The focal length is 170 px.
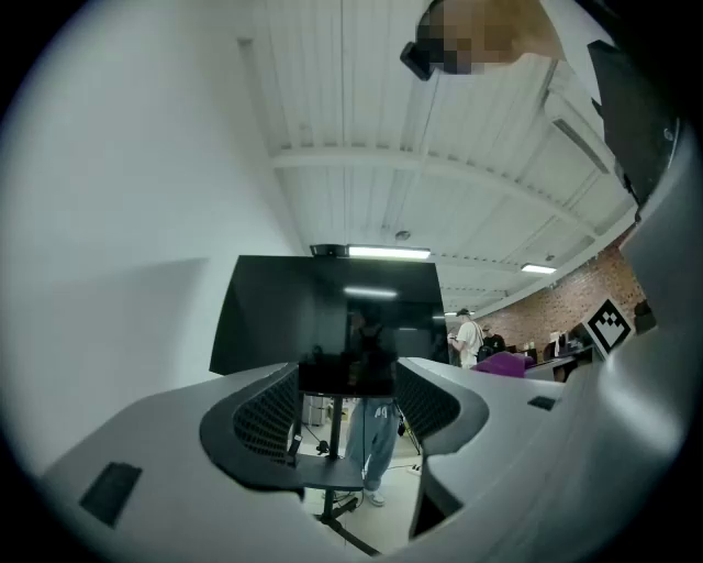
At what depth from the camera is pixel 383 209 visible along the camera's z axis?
2.153 meters

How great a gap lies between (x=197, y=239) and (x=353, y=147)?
1553mm

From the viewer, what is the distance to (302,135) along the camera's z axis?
1.282 metres

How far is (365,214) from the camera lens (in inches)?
89.04

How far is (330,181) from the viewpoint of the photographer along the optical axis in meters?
1.794

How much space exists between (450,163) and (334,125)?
1259 mm

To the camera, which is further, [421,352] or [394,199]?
[394,199]

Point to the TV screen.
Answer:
[330,313]

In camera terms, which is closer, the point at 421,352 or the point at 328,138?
the point at 421,352

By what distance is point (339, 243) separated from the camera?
114.19 inches

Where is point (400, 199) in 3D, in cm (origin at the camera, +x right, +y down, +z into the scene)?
(64.5, -104.0, 197.6)

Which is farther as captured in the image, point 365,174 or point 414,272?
point 365,174

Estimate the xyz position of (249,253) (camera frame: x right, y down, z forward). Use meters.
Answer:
(-0.827, -0.221, 1.245)

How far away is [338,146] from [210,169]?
3.943 ft

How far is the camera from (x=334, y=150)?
54.70 inches

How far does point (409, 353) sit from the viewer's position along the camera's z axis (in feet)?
2.436

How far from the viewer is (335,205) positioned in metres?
2.125

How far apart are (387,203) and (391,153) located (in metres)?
0.713
